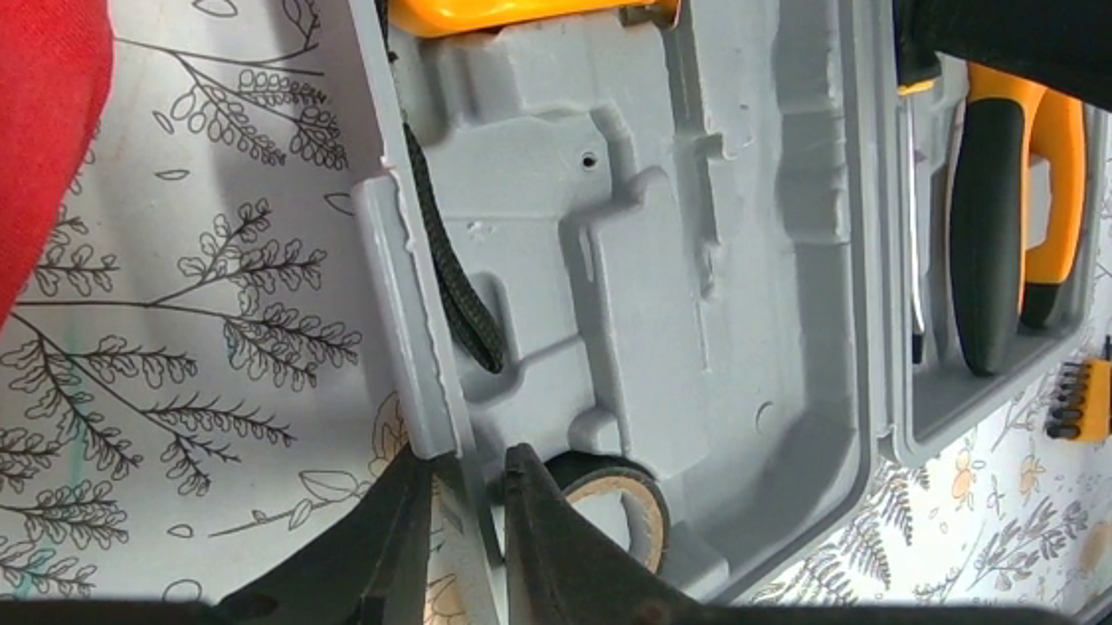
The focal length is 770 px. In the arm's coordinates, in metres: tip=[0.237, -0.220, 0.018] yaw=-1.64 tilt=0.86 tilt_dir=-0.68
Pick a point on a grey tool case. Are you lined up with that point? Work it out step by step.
Grey tool case: pixel (673, 208)
Spot straight below the gripper: (464, 458)
Error right in the image ~ 0.045 m
Error up in the image ~ 0.047 m
Image right, in the arm's axes = (cos(yaw), sin(yaw)) = (cos(-1.64), sin(-1.64)) = (-0.069, -0.998)
Image up, in the arm's axes = (-sin(yaw), cos(yaw)) = (0.998, -0.069)
Move = error right * image right + error up * image up = 0.045 * (-0.069, -0.998) + 0.047 * (0.998, -0.069) = (0.044, -0.048) m
New position = tip + move = (0.237, -0.220) + (0.044, -0.048) = (0.281, -0.268) m
Length of the move = sqrt(0.044**2 + (-0.048)**2) = 0.065 m
Lined up (within 0.02 m)? 0.065 >= 0.02, so no
